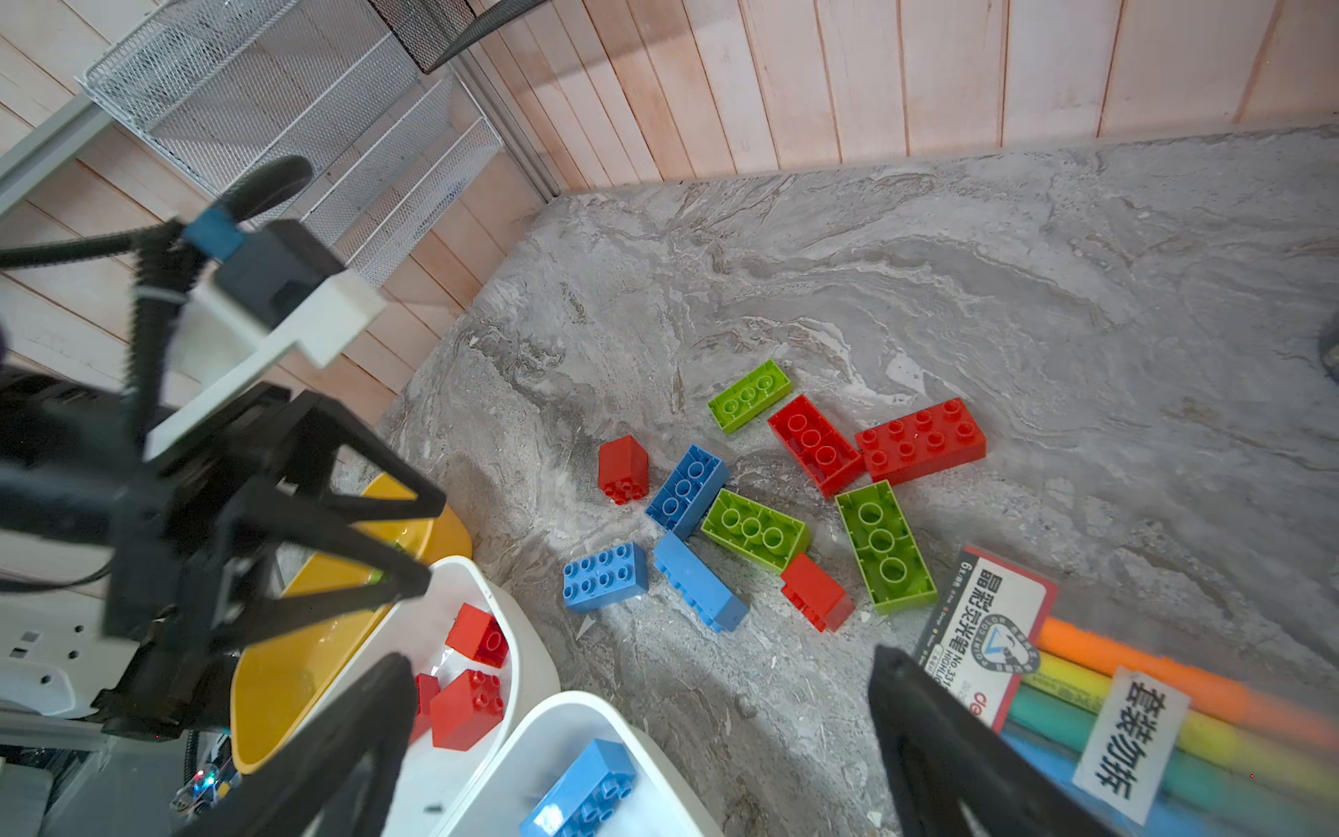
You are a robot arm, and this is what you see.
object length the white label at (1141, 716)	2 inches
